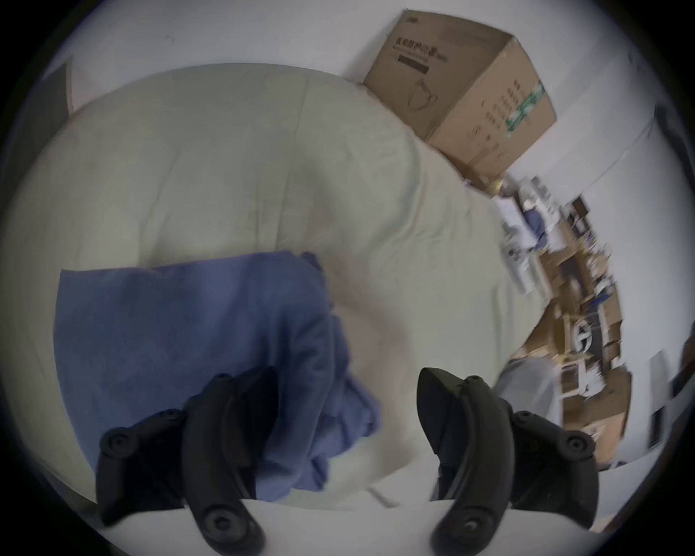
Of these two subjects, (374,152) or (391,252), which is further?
(374,152)

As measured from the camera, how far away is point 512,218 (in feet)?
1.87

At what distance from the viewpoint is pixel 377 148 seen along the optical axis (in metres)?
0.35

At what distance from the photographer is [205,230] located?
0.516ft

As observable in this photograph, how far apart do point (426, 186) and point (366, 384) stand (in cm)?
36.4

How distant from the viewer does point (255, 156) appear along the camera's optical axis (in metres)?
0.22

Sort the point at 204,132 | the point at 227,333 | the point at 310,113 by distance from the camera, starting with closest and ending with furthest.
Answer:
the point at 227,333 < the point at 204,132 < the point at 310,113

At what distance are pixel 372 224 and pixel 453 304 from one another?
0.15 metres

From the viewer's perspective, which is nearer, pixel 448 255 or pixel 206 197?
pixel 206 197

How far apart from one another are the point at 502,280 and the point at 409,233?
0.27 meters

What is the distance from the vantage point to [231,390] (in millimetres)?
65

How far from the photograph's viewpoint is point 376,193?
278 mm

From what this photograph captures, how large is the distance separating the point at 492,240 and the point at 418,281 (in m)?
0.33

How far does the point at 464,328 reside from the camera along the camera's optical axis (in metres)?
0.25

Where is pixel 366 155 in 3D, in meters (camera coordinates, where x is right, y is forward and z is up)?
(0.033, 0.318, 0.215)

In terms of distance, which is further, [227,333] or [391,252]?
[391,252]

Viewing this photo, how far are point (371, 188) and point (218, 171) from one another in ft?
0.68

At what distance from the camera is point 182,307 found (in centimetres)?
12.2

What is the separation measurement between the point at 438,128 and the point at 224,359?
0.72 m

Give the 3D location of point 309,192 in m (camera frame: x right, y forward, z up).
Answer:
(-0.045, 0.225, 0.102)

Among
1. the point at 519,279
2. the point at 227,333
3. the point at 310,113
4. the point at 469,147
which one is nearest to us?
the point at 227,333

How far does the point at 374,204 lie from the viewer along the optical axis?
0.862 feet

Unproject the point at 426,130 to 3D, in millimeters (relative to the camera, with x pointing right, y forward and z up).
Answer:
(247, 504, 464)
